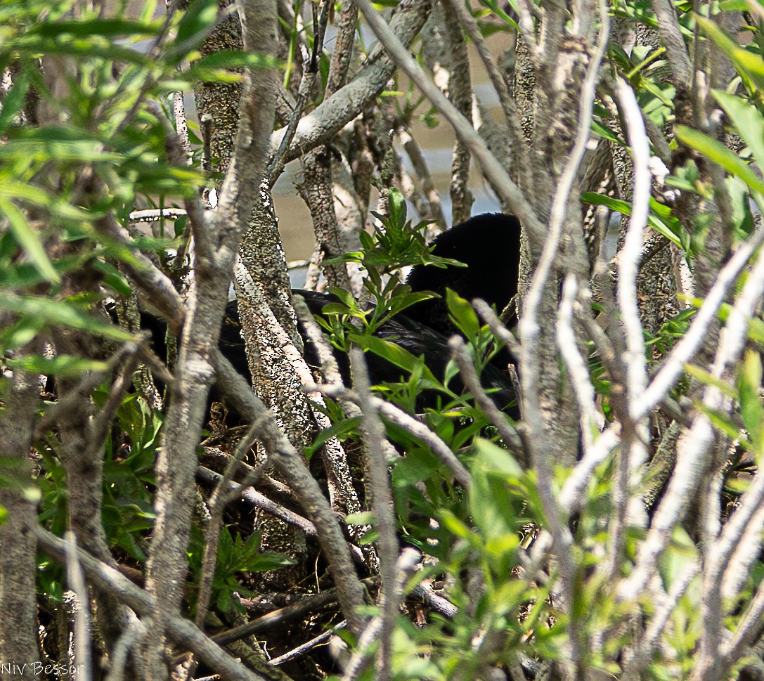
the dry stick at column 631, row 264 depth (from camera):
105.1 centimeters.
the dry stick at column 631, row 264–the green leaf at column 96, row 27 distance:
45.0 centimeters.
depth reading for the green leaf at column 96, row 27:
105.2 centimeters.
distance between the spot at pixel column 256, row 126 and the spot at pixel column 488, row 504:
41.9 centimeters.
